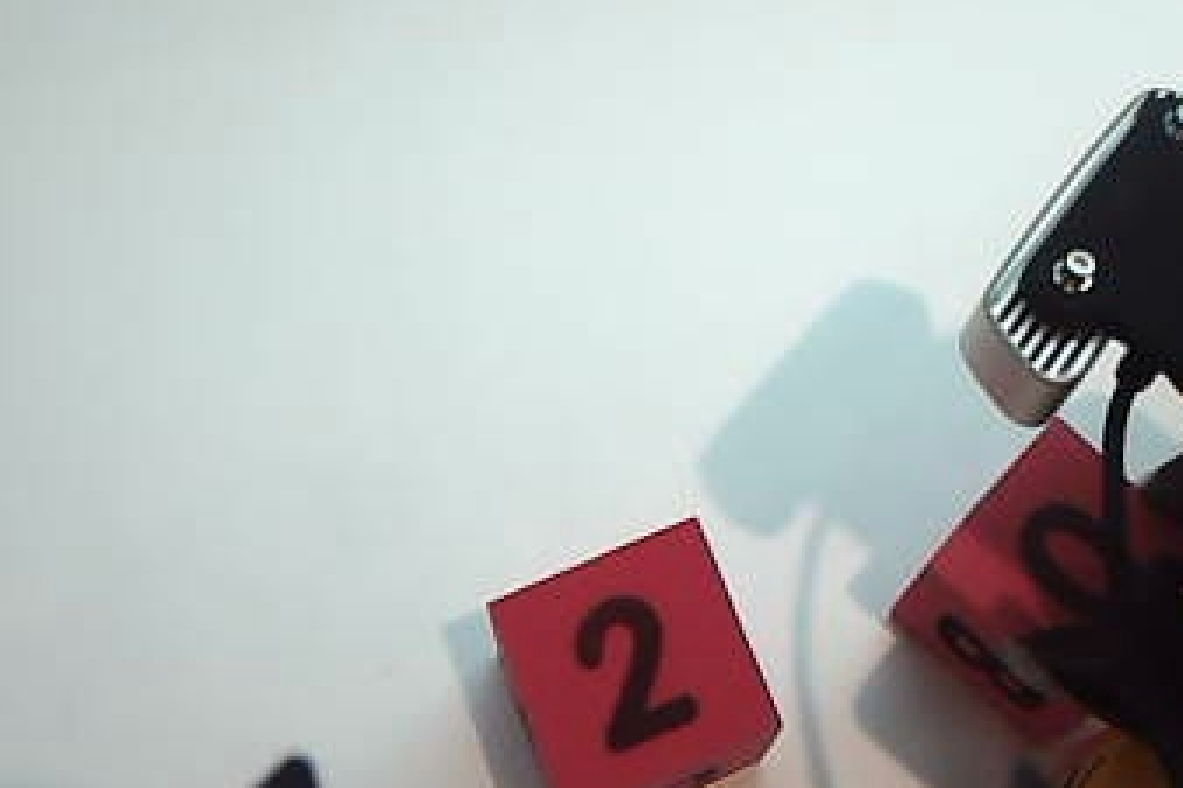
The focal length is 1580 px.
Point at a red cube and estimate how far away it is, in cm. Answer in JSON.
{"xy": [631, 670], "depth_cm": 34.8}
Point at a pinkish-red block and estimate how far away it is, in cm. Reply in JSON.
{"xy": [981, 600], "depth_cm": 36.9}
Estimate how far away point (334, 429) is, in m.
0.416
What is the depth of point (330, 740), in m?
0.380
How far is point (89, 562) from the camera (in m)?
0.393
